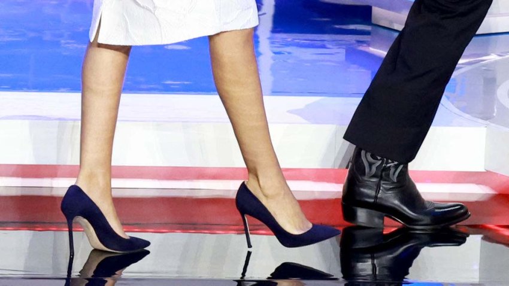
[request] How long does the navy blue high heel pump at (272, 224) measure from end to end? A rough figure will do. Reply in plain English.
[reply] 0.2 m or so.
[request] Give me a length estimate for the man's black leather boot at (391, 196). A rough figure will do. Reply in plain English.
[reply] 0.3 m, roughly.
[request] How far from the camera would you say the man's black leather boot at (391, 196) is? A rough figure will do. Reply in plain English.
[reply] I'd say 2.8 m.
